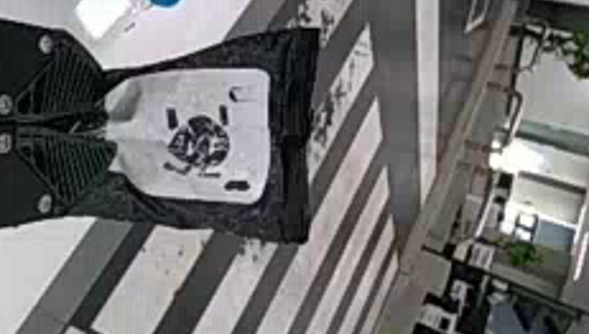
The estimated depth of the surface at (562, 207) from the camera is 8.8 meters.
The surface at (8, 1) has a depth from the camera of 0.5 meters.
Between the surface at (335, 77) and the surface at (416, 235), the object deeper in the scene is the surface at (416, 235).
Between the surface at (447, 26) and the surface at (559, 21), the lens is nearest to the surface at (447, 26).
The distance of the surface at (131, 312) from the surface at (8, 1) is about 1.8 meters.
